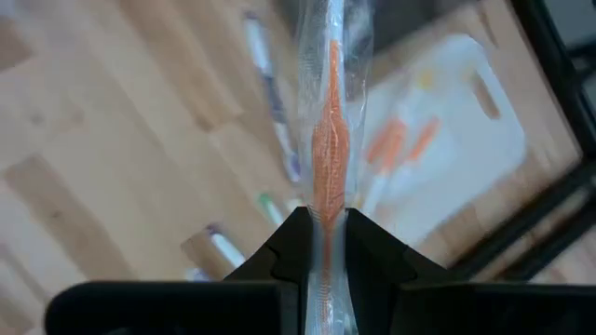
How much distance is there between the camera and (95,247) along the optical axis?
299 millimetres

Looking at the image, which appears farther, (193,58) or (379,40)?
(379,40)

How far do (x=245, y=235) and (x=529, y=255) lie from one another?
0.369 metres

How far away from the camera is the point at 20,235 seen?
0.286 meters

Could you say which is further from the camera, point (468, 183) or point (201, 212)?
point (468, 183)

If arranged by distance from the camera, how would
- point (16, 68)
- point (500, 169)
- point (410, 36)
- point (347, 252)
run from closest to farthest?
1. point (347, 252)
2. point (16, 68)
3. point (410, 36)
4. point (500, 169)

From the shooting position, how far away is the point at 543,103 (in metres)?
0.392

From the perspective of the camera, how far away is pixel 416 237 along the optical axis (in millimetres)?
364

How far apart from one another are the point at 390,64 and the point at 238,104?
0.179 meters

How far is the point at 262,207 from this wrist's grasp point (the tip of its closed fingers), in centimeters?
22.6

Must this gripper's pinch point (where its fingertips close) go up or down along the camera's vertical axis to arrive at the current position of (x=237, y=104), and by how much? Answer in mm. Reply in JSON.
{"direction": "up", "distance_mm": 86}

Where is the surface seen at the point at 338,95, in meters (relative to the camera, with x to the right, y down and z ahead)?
(0.015, -0.027, 0.112)

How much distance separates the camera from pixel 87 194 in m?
0.296

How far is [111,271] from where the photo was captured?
0.303 metres

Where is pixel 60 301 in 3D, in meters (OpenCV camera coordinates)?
(-0.028, 0.016, 0.035)

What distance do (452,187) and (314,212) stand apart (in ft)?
1.059

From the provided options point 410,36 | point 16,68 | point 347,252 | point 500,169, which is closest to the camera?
point 347,252

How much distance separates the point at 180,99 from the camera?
12.15 inches

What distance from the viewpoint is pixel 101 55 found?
0.293m

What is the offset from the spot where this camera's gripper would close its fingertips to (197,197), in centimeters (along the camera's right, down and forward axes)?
(-11.6, 1.2, 20.7)

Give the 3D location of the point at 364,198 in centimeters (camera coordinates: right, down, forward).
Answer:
(7.0, 3.1, 31.6)

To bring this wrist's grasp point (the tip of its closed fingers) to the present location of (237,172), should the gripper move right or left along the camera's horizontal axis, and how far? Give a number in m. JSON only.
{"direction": "left", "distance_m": 0.076}

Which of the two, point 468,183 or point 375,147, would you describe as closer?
point 375,147

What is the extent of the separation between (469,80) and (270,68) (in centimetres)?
24.6

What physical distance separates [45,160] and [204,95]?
6.42 inches

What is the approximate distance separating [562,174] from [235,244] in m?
0.437

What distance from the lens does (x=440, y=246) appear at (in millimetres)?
373
